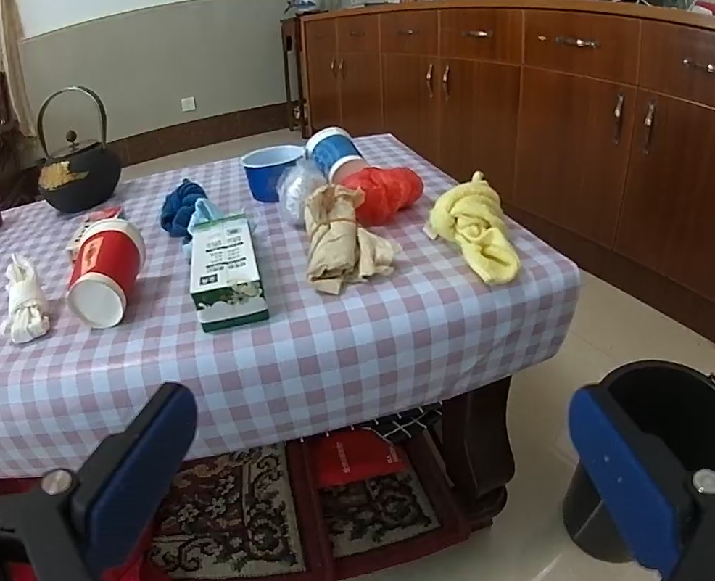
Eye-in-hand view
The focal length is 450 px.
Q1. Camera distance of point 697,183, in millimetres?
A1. approx. 772 millimetres

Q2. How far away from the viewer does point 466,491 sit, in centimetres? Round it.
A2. approx. 54 centimetres

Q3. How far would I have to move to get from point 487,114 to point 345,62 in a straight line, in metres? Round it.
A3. approx. 0.93 metres

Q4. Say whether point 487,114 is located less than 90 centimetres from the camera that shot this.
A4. nope

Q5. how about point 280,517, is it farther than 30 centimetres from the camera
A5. yep

